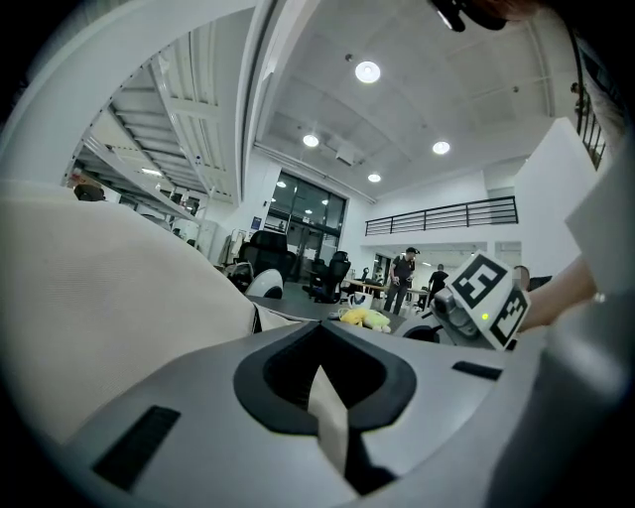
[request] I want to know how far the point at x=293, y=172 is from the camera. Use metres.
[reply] About 5.66 meters.
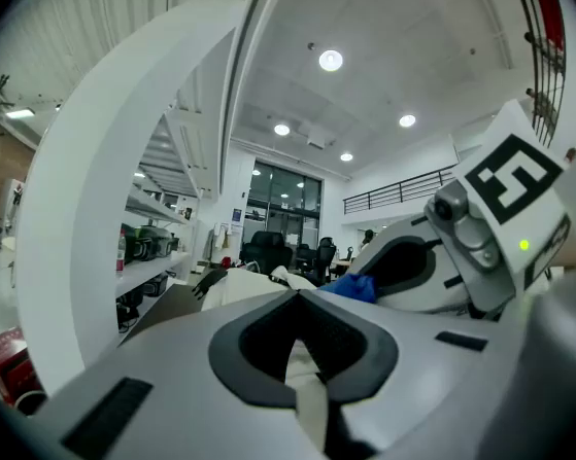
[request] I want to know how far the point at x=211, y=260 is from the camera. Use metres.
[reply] About 5.04 meters.
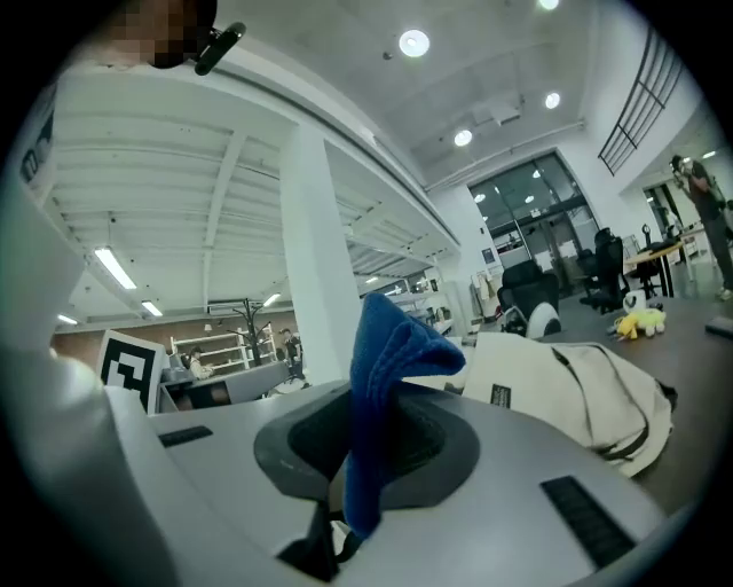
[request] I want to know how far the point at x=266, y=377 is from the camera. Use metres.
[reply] About 0.16 meters.
